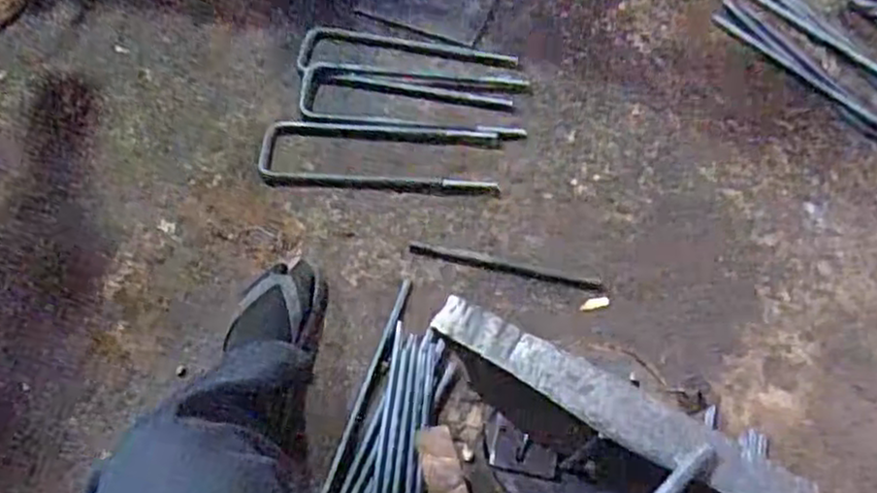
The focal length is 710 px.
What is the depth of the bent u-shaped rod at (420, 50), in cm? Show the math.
Edge pixels: (299, 48), (519, 60)
Actual span ≈ 37.4 cm
Span in pixels = √((519 - 299)² + (60 - 48)²) = 220 px
Distance from the camera = focal length · actual span / span in pixels = 710 · 37.4 / 220 = 120.7 cm
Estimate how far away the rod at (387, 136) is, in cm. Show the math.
Edge pixels: (257, 171), (498, 185)
Actual span ≈ 37.7 cm
Span in pixels = √((498 - 257)² + (185 - 171)²) = 241 px
Distance from the camera = focal length · actual span / span in pixels = 710 · 37.7 / 241 = 111.1 cm
